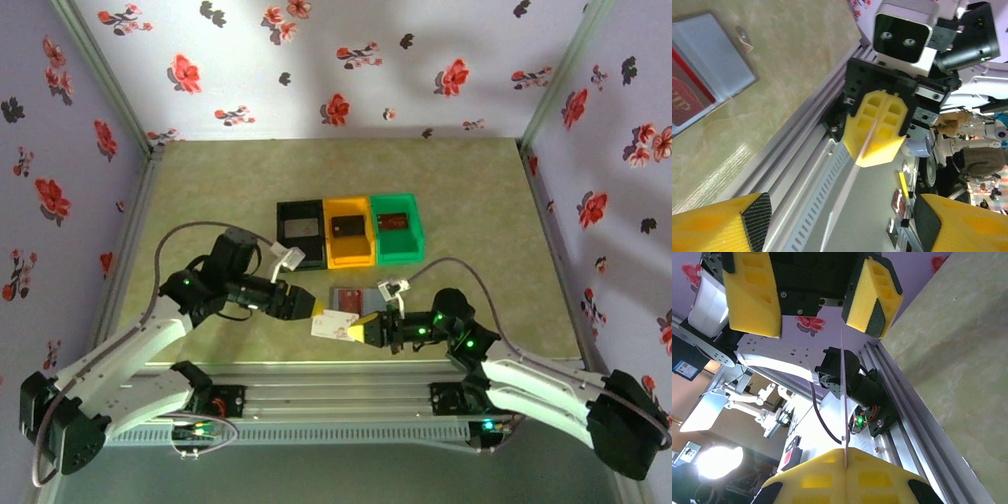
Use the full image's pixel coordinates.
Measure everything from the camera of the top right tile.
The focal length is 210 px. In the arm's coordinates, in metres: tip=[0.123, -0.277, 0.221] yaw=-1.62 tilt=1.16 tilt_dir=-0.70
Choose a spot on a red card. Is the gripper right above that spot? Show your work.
Red card: at (685, 100)
Where the gripper would land: (679, 188)
Offset right in the picture: about -0.017 m, ignoring height (the point only appears right of the landing spot because of the viewpoint)
Offset up in the picture: about 0.090 m
Picture right, in the arm's axes = (cos(yaw), sin(yaw)) = (cos(-1.62), sin(-1.62)) = (-0.049, -0.999)
Picture up, in the arm's axes = (-sin(yaw), cos(yaw)) = (0.999, -0.049)
Move = offset right * picture right + offset up * picture up = -0.017 * (-0.049, -0.999) + 0.090 * (0.999, -0.049) = (0.091, 0.013) m
Target = tip + move = (0.123, -0.277) + (0.091, 0.013) = (0.214, -0.264) m
Distance to move = sqrt(0.091^2 + 0.013^2) = 0.092 m
Lined up (within 0.02 m)? 0.092 >= 0.02, so no
